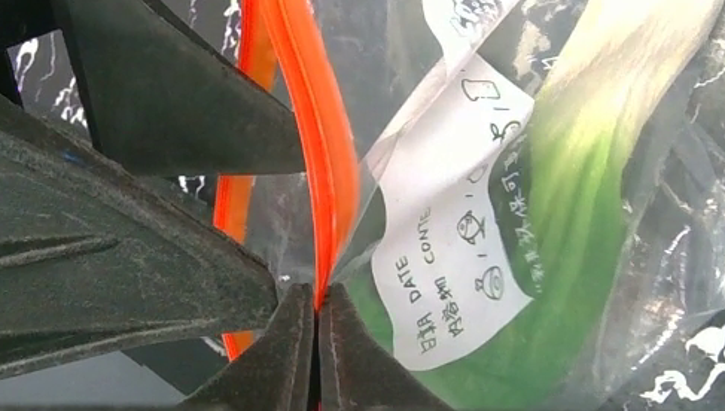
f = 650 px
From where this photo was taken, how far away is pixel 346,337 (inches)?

It's about 4.3 in away.

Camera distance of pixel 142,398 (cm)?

Close to 52.5 cm.

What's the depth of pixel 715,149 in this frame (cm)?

Maybe 32.6 cm.

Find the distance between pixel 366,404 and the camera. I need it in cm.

Around 8.1 cm.

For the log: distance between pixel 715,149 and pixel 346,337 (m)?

They're about 0.284 m apart.

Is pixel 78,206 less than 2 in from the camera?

No

